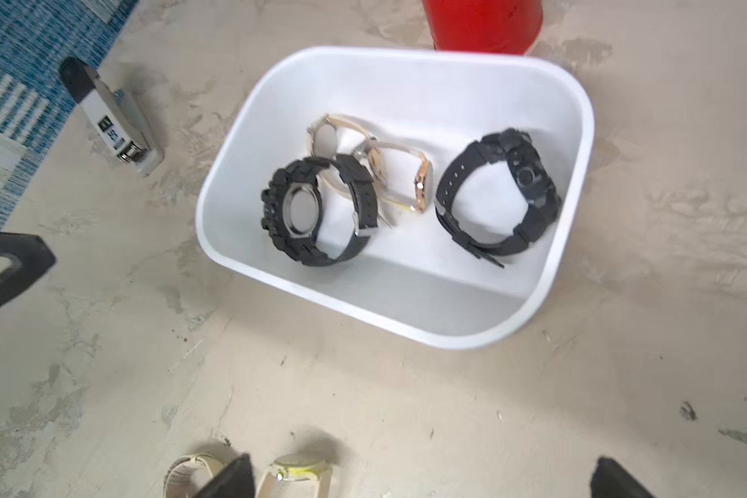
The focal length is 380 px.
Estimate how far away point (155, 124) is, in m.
0.432
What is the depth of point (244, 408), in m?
0.282
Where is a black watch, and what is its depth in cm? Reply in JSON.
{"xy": [502, 146], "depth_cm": 23.4}
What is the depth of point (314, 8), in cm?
41.5
